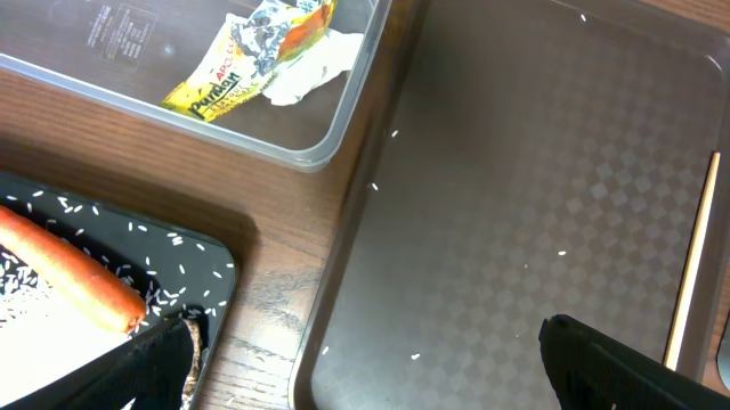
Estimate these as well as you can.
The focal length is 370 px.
Q1. tool tip to the snack wrapper, in tool frame
A: 7cm to the left, then 6cm down, then 21cm forward
B: 7cm to the right, then 6cm up, then 21cm forward
C: 7cm to the left, then 6cm up, then 21cm forward
D: 7cm to the right, then 6cm down, then 21cm forward
A1. C

Q2. Looking at this frame, should the TCP go left to align with the carrot located at (99, 295)?
A: Yes
B: No
A2. A

Q3. Would a 20cm advance of the TCP along its approach vector fall short of the carrot located at (99, 295)?
A: Yes
B: No
A3. B

